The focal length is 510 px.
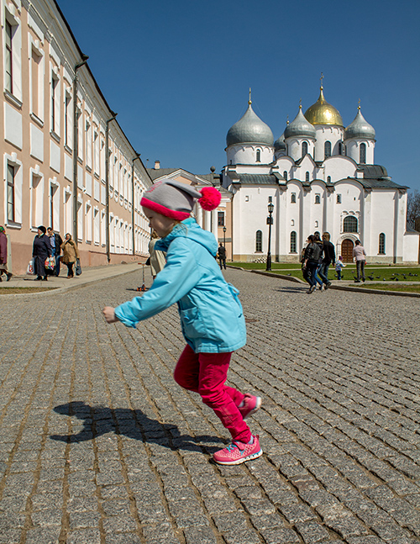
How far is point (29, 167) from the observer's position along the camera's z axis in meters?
18.9

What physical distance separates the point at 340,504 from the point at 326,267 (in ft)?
49.4

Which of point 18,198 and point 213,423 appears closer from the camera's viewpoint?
point 213,423

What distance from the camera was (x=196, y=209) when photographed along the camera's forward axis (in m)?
74.7

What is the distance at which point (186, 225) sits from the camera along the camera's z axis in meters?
3.00

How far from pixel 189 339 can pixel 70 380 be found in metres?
2.35

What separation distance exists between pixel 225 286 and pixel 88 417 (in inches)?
66.5

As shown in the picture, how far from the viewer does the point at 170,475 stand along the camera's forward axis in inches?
116

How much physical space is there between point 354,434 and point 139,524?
5.86ft

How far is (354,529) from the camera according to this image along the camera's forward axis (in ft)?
7.84

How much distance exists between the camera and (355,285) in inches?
705

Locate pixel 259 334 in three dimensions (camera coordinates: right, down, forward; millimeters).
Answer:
(753, 952, 7887)

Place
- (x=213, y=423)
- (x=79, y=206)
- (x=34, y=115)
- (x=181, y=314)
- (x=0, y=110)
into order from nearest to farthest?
(x=181, y=314), (x=213, y=423), (x=0, y=110), (x=34, y=115), (x=79, y=206)

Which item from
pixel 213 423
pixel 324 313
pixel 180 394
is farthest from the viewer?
pixel 324 313

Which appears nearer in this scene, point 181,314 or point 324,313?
point 181,314

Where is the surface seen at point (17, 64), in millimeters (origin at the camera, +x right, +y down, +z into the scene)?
(-6611, -7115, 17656)

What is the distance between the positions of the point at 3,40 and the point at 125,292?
909cm

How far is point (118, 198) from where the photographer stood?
4103 cm

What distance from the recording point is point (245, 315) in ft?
33.3

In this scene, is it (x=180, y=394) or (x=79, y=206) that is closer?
(x=180, y=394)

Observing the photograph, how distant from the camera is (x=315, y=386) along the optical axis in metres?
4.84

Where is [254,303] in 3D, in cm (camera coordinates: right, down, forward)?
(112, 77, 1278)

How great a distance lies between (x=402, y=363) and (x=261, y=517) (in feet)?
12.6
